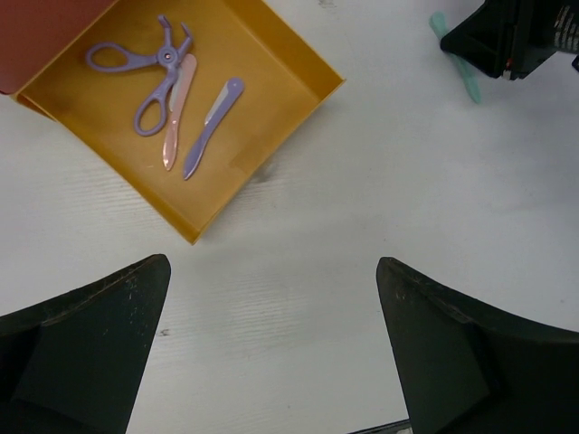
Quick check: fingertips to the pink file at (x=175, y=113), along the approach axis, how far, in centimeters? 19.8 cm
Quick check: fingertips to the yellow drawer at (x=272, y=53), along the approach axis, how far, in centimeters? 25.4 cm
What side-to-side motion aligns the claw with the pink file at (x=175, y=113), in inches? 3.8 in left
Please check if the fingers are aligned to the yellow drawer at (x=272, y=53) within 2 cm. No
